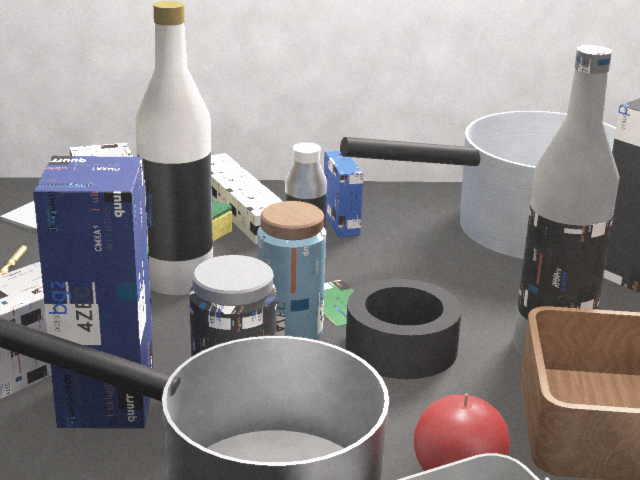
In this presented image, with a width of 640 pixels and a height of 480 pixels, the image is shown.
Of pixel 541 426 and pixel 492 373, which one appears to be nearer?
pixel 541 426

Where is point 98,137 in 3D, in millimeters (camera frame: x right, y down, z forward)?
(-339, -157, 1621)

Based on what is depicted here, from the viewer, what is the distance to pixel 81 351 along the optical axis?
0.822 meters

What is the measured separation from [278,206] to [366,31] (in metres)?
0.625

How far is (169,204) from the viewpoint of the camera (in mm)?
1081

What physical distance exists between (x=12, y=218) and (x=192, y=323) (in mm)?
439

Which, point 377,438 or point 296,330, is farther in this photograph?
point 296,330

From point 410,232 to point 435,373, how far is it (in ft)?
1.023

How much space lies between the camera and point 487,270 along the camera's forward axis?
119.7 cm

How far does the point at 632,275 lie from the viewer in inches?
45.55

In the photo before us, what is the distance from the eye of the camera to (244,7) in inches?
60.69

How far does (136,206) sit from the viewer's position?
0.845 m

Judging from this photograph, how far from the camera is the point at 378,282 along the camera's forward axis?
3.486 ft

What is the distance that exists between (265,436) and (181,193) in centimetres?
29.3

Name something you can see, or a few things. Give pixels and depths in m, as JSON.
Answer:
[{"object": "bottle", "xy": [571, 202], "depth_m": 0.947}]

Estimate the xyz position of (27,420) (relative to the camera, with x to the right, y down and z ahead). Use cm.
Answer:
(-25.4, 15.7, 92.0)

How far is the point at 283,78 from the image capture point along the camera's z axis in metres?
1.590

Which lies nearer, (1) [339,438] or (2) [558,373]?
(1) [339,438]
